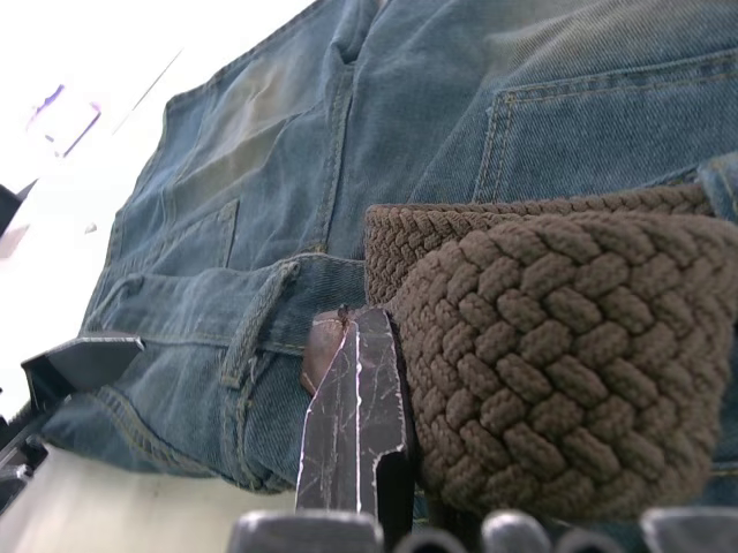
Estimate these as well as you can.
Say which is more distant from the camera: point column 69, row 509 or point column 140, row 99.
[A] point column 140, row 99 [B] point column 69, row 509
A

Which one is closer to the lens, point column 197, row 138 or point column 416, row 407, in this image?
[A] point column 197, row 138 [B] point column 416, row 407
B

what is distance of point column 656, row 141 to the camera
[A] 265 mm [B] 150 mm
B

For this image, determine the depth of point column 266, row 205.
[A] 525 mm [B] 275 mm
B

